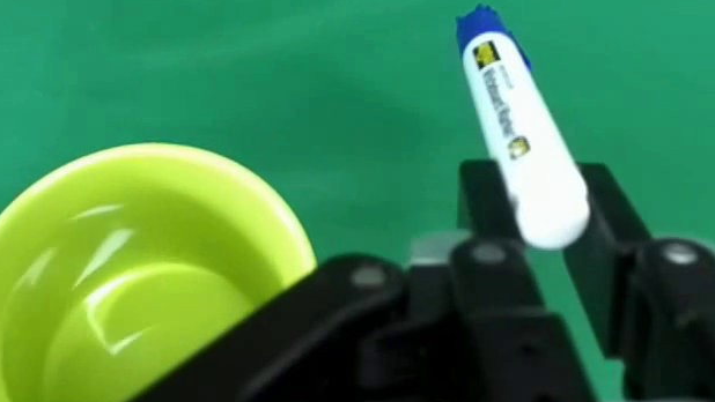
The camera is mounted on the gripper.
How far back from the lens is the spot at pixel (x=361, y=27), in inches? Write numbers in words.
fourteen inches
How far apart, point to point, are the spot at pixel (x=361, y=27) and the mug near (x=134, y=226), in inches? Write numbers in words.
six inches
what depth is the mug near (x=134, y=226) at
I need it in inches. Write numbers in words.
ten inches
In this picture, how far from the camera is the spot at pixel (x=602, y=119), in inches? Write numbers in words.
fourteen inches
What's the range from the camera to the spot at pixel (x=273, y=67), in inches? Write numbers in words.
fourteen inches
Which object has the greater depth, the spot at pixel (x=481, y=343) or the spot at pixel (x=4, y=205)?
the spot at pixel (x=4, y=205)
Estimate how far from the lens the spot at pixel (x=509, y=191) is. I need it in inches. Write numbers in words.
six inches
Estimate how far from the lens the spot at pixel (x=598, y=292) is. I need it in inches. Write numbers in words.
six inches
